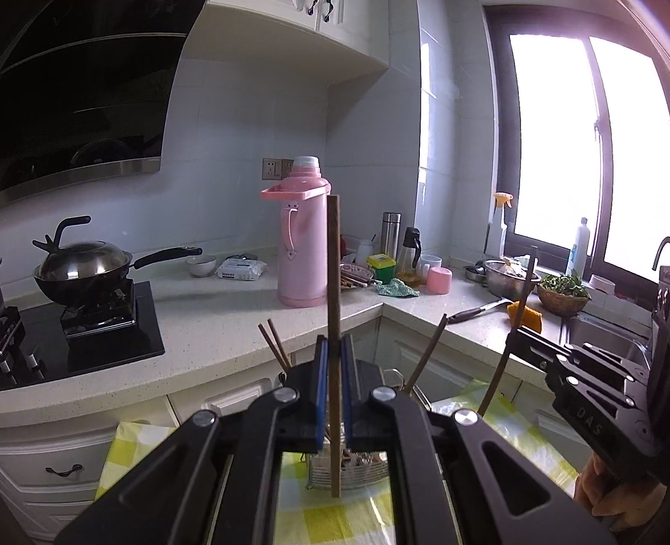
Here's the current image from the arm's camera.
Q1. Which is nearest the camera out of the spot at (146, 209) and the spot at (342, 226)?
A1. Looks like the spot at (146, 209).

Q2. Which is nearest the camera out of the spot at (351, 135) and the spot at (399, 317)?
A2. Looks like the spot at (399, 317).

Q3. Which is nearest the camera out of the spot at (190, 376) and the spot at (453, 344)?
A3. Looks like the spot at (190, 376).

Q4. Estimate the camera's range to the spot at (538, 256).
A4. Somewhere near 0.927 meters.

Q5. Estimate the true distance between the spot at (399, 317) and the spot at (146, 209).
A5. 0.903 meters or so.

